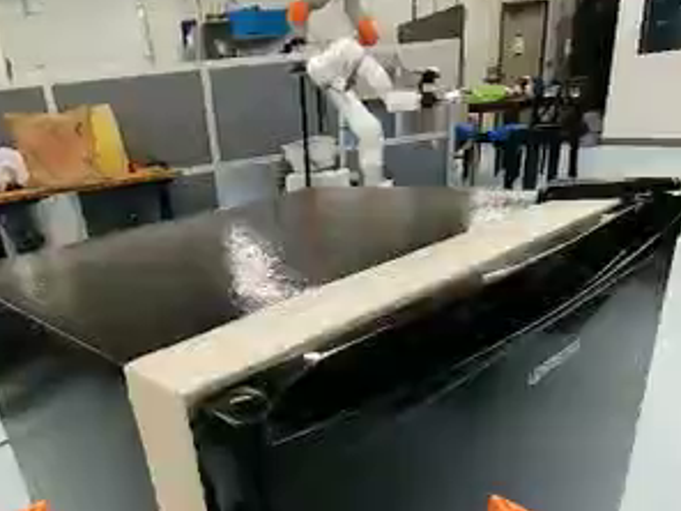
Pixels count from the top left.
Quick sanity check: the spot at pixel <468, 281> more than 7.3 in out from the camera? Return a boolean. True
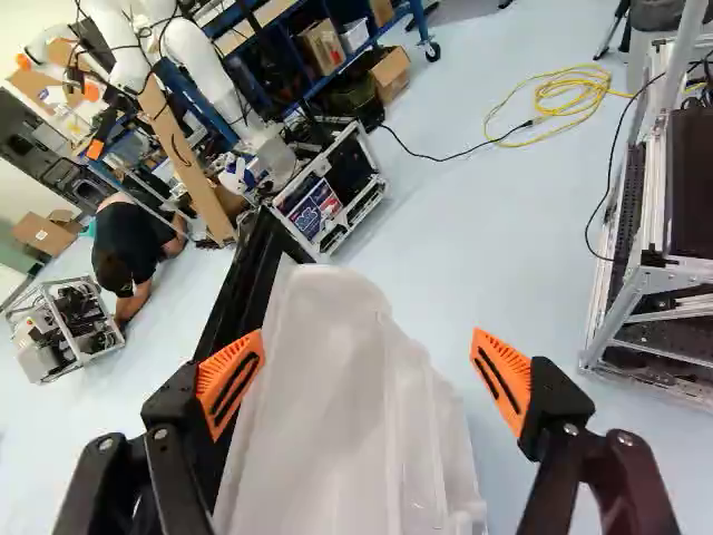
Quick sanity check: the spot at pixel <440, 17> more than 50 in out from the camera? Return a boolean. True
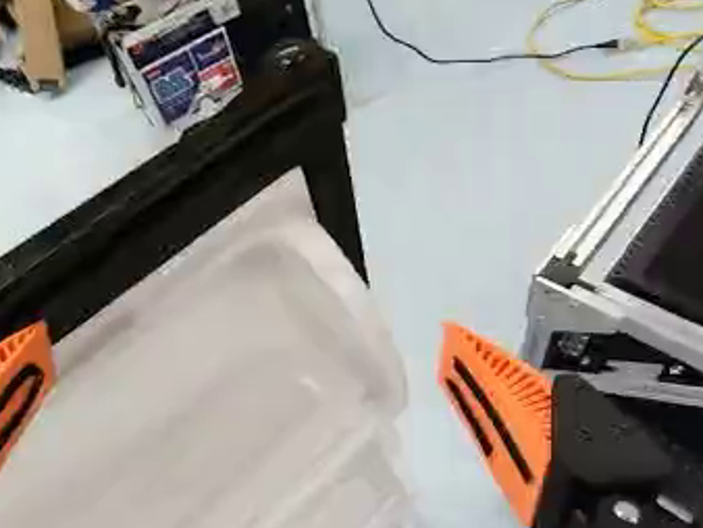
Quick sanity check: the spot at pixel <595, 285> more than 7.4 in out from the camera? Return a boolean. True
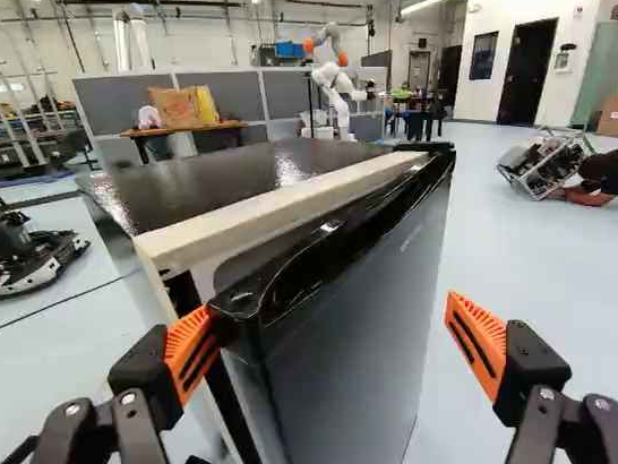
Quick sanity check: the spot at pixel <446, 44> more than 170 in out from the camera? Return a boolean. True
